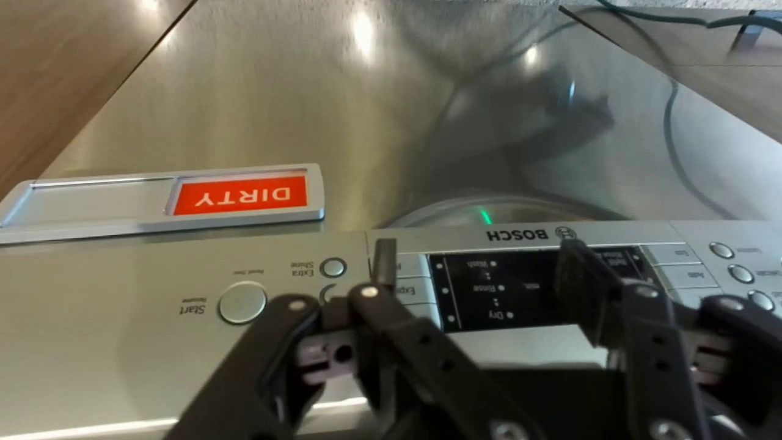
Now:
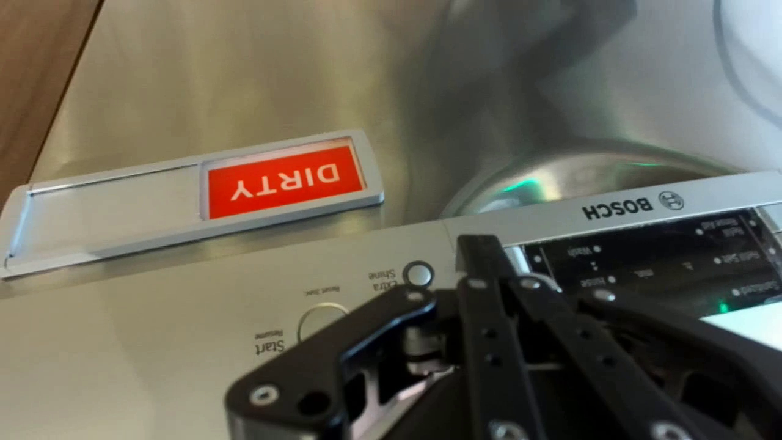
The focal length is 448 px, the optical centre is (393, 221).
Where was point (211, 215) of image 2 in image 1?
[175, 214]
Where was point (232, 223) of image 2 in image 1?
[190, 220]
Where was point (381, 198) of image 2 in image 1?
[321, 213]
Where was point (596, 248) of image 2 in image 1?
[492, 263]
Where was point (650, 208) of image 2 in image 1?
[545, 237]
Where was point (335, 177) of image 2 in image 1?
[286, 197]
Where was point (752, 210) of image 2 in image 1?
[637, 247]
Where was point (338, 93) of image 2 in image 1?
[308, 141]
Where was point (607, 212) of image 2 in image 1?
[507, 237]
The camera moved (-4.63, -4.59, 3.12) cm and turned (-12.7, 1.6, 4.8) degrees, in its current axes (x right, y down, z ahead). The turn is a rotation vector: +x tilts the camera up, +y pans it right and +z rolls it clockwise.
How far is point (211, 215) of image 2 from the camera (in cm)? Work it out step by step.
In image 1: (175, 214)
Lens distortion: small
Without the rotation = (175, 214) rotated by (12.7, -1.6, -4.8) degrees = (150, 132)
Parallax in y = 132 - 215 = -83 px
Pixels from centre = 132 - 221 = -89 px
Depth = (focal length · move down - pixels from centre · move ahead) / parallax = (448 · (-4.59) - (-89) · 3.12) / (-83) = (-2056.32 - (-277.68)) / (-83) = -1778.64 / (-83) = 21.4 cm
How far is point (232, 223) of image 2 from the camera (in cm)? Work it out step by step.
In image 1: (190, 220)
Lens distortion: small
Without the rotation = (190, 220) rotated by (12.7, -1.6, -4.8) degrees = (167, 137)
Parallax in y = 137 - 223 = -86 px
Pixels from centre = 137 - 221 = -84 px
Depth = (focal length · move down - pixels from centre · move ahead) / parallax = (448 · (-4.59) - (-84) · 3.12) / (-86) = (-2056.32 - (-262.08)) / (-86) = -1794.24 / (-86) = 20.9 cm
